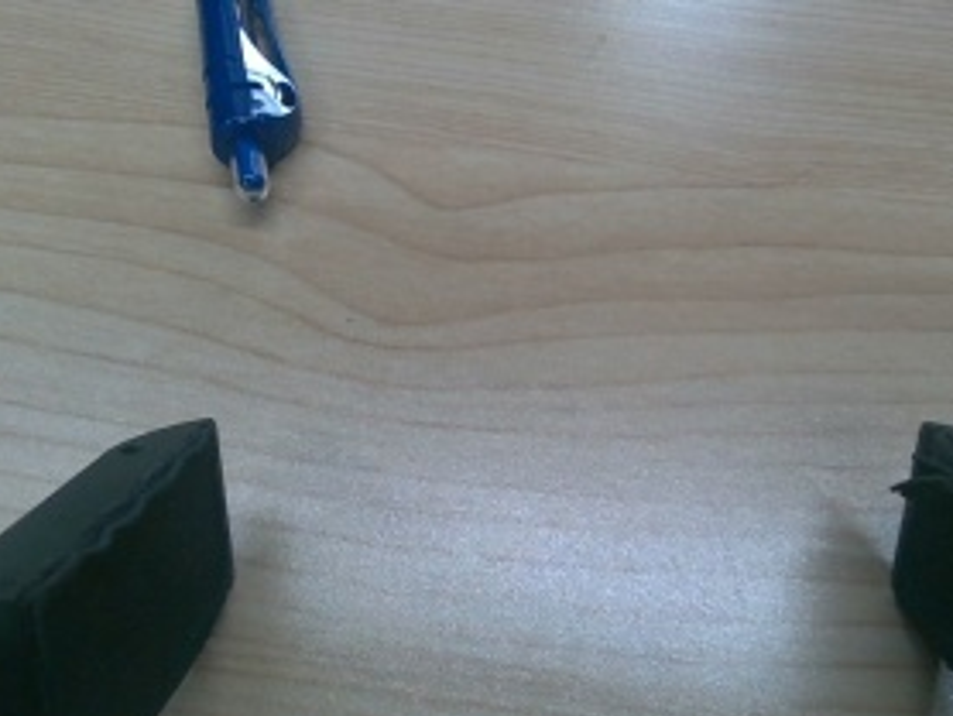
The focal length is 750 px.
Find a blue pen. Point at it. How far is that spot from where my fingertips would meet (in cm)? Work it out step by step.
Where the fingertips would meet: at (554, 453), depth ≈ 11.2 cm
Blue pen: at (251, 101), depth ≈ 13.1 cm
Forward = object depth - fingertip depth = 13.1 - 11.2 = 1.9 cm
Right of the fingertips ≈ -5.2 cm
Down from the fingertips ≈ -6.1 cm
Straight-line distance = √(forward² + right² + down²) = √(1.9² + (-5.2)² + (-6.1)²) = 8.2 cm
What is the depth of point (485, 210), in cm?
12.9
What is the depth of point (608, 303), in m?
0.120
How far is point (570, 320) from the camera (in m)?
0.119
